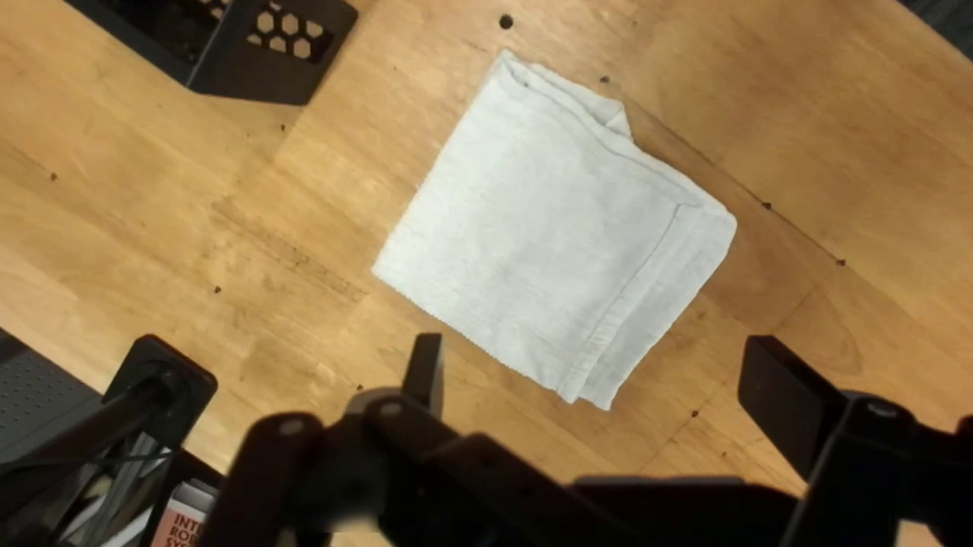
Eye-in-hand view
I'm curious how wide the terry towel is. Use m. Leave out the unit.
0.206
